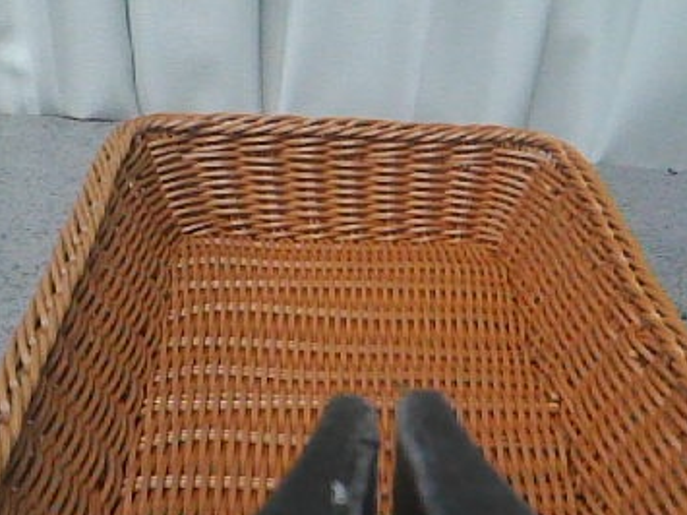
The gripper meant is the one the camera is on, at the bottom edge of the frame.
[request] Please say distance from gripper finger tip until the brown basket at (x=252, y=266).
[reply] About 36.3 cm.
